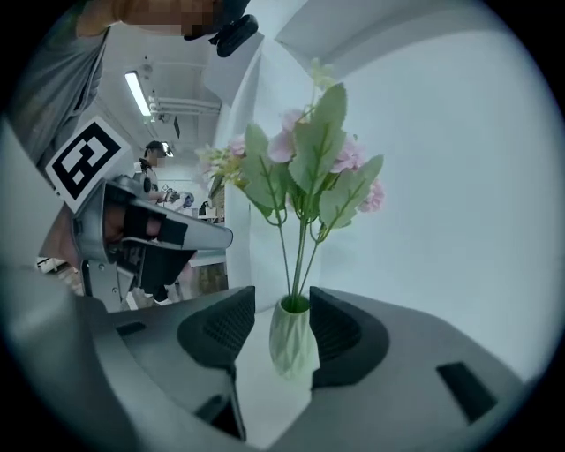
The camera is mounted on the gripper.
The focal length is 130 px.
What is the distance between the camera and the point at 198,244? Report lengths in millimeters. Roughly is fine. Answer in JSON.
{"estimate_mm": 112}

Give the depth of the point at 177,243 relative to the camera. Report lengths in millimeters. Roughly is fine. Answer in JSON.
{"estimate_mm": 95}

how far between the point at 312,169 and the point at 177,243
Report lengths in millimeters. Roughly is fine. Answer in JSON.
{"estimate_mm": 121}

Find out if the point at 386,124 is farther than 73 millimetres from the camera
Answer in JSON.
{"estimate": true}

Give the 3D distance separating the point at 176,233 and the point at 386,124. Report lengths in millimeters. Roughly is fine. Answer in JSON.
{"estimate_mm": 351}

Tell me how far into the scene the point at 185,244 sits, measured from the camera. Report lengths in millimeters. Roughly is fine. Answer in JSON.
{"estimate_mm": 102}

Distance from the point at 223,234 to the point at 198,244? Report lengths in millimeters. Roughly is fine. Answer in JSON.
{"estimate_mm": 31}

